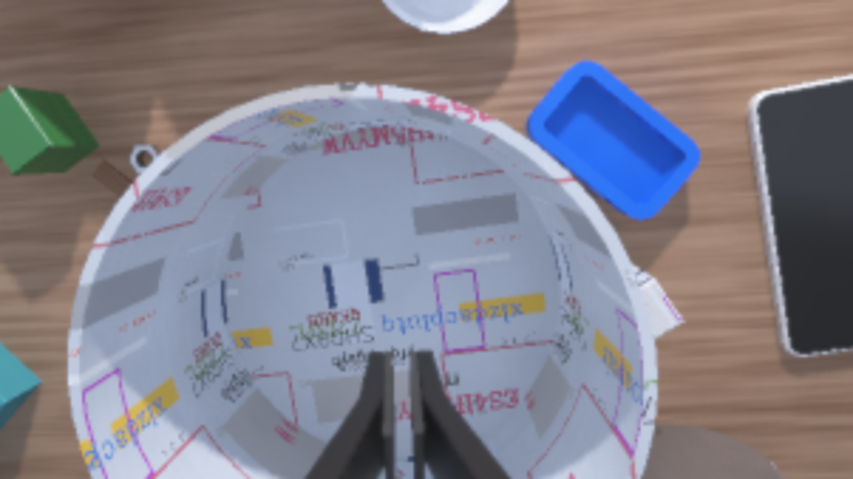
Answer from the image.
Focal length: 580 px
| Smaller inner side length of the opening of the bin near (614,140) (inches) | 1.5 |
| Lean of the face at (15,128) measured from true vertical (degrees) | 89 |
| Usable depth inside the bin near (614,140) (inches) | 0.5 |
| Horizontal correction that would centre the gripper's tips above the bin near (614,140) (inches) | 5.0 |
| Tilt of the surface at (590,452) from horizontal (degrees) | 88 |
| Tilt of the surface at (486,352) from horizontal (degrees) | 0 |
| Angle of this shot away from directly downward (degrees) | 9 |
